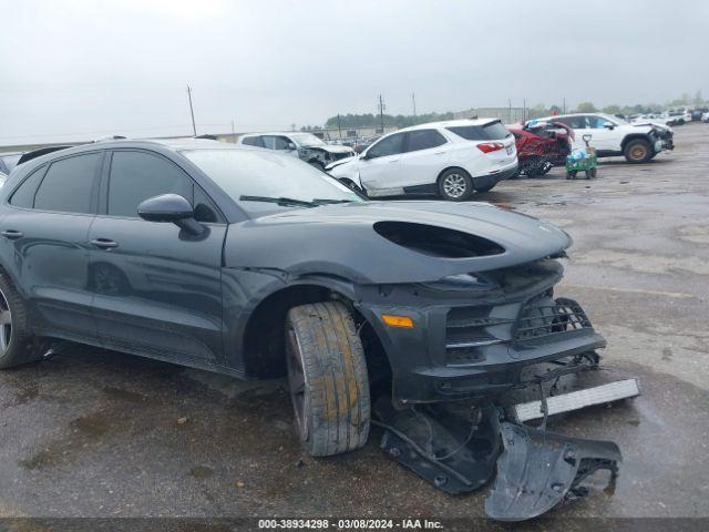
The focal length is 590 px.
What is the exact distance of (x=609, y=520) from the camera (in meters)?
2.33

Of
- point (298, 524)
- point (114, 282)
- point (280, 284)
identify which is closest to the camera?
point (298, 524)

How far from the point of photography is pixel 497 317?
2.64 metres

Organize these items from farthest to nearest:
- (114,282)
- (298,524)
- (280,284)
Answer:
(114,282) → (280,284) → (298,524)

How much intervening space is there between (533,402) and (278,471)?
1283 millimetres

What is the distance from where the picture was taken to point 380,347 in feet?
9.89

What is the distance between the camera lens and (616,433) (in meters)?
2.95

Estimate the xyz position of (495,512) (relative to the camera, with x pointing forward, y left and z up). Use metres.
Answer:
(2.27, -0.55, -0.95)

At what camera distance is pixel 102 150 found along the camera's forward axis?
12.6ft

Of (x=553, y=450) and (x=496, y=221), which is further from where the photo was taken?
(x=496, y=221)

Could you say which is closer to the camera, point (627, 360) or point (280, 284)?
point (280, 284)

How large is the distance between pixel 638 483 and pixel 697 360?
5.05ft

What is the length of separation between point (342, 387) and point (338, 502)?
0.49 m

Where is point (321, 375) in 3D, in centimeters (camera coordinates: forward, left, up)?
(265, 15, -49)

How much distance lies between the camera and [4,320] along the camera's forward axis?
415 cm

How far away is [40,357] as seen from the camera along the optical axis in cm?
424

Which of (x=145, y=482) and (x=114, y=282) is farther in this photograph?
(x=114, y=282)

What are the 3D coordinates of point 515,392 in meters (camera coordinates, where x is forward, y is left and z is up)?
(3.36, -0.93, -0.73)

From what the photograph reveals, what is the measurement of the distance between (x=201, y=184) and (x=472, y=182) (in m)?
9.16

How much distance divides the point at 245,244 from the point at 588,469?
1879 millimetres

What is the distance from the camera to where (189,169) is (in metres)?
3.35

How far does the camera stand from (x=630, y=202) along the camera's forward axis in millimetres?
10758

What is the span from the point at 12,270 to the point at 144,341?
1269 millimetres
